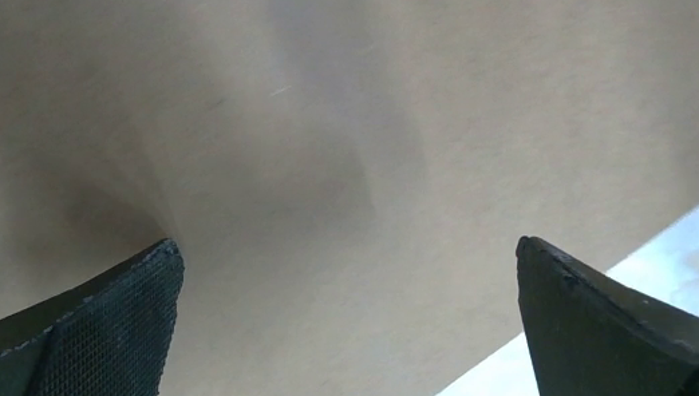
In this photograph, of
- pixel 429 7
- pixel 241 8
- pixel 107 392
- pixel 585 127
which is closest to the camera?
pixel 107 392

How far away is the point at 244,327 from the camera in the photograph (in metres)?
0.173

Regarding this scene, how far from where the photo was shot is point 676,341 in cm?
8.3

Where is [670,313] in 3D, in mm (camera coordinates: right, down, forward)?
(53, 19, 97)

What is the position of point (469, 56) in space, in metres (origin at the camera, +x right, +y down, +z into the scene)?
(0.038, -0.045, 0.181)

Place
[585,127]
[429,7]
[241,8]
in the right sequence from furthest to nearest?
[585,127], [429,7], [241,8]

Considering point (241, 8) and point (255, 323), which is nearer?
point (241, 8)

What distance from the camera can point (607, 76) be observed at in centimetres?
21.7

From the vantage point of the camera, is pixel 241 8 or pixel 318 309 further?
pixel 318 309

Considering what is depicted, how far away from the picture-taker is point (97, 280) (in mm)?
111

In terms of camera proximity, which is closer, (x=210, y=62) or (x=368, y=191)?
(x=210, y=62)

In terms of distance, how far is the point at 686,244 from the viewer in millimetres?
288

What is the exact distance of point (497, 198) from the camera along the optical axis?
208 millimetres

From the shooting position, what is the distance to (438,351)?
0.220 meters

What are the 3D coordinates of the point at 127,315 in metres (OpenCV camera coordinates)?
(-0.043, 0.023, 0.113)

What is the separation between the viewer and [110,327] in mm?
104

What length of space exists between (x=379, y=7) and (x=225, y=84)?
49mm

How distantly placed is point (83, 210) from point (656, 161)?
228 millimetres

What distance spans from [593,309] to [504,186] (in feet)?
0.359

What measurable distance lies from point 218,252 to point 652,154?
7.51 inches

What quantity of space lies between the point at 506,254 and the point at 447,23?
0.306ft

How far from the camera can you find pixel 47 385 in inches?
3.24

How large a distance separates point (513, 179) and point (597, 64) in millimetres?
54
